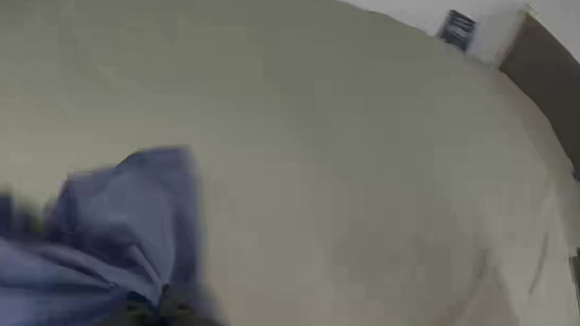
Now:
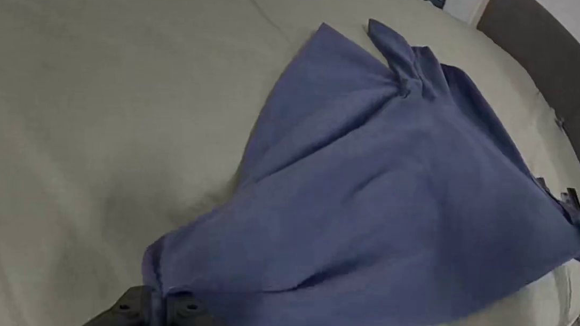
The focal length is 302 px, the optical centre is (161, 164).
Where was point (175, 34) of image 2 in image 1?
[230, 176]
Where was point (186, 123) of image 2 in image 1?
[249, 310]
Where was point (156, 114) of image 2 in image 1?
[221, 302]
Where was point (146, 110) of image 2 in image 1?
[210, 296]
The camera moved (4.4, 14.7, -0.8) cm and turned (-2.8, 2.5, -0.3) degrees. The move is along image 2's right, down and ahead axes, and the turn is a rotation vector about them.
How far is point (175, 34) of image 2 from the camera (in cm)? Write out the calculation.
Match in image 1: (230, 176)
Lens distortion: too large to triangulate
Depth by eye ~ 32.9 cm
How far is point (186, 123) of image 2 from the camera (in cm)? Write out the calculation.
Match in image 1: (249, 310)
Lens distortion: too large to triangulate
Depth by eye ~ 24.9 cm
